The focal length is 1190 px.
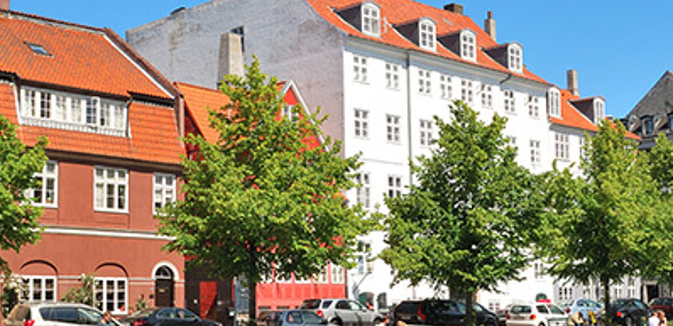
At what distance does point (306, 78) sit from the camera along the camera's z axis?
219 ft

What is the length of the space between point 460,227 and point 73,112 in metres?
18.1

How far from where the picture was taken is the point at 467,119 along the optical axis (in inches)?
2127

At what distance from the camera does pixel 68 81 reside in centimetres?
5353

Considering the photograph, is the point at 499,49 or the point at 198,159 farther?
the point at 499,49

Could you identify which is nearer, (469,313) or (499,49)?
(469,313)

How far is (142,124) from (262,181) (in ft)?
44.0

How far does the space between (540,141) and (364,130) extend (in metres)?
17.7

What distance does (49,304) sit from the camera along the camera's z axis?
132 feet

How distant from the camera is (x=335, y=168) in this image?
46.8m

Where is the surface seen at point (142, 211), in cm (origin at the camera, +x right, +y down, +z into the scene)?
(-889, 225, 5452)

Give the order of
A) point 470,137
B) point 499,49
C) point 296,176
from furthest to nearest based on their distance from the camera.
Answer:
point 499,49
point 470,137
point 296,176

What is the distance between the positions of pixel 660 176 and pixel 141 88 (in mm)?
31444

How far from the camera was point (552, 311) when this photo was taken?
5884 centimetres

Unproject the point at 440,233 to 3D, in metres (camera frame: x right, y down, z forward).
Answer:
(4.55, 3.10, 51.90)

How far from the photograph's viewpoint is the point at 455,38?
73.4m

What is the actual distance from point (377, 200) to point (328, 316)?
52.5 feet

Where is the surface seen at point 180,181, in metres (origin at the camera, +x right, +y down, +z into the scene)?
(-7.29, 0.86, 55.29)

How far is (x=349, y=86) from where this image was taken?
6492 cm

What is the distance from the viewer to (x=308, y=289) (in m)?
61.7

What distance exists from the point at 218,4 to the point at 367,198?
52.9 ft

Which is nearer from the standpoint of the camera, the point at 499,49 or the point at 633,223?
the point at 633,223

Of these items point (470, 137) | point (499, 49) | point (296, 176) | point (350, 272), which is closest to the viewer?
point (296, 176)
